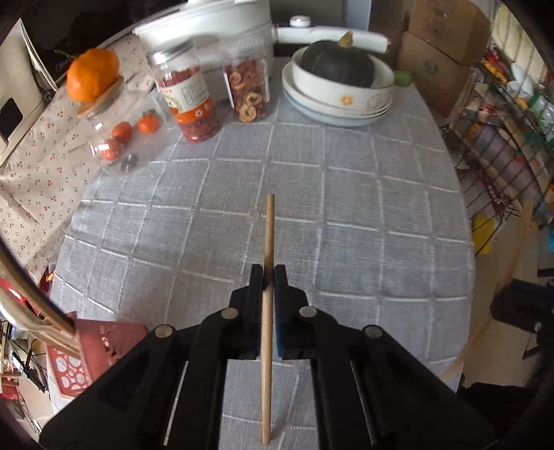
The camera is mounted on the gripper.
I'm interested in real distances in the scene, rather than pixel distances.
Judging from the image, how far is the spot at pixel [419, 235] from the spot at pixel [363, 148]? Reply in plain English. Around 133 millimetres, point to point.
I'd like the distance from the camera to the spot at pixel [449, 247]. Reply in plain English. Close to 185 millimetres.
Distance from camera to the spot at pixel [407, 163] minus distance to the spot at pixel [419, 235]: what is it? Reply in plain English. Estimated 39 millimetres.
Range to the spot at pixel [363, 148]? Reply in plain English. I'd say 251 millimetres.
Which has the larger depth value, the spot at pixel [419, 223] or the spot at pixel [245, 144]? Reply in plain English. My answer is the spot at pixel [245, 144].
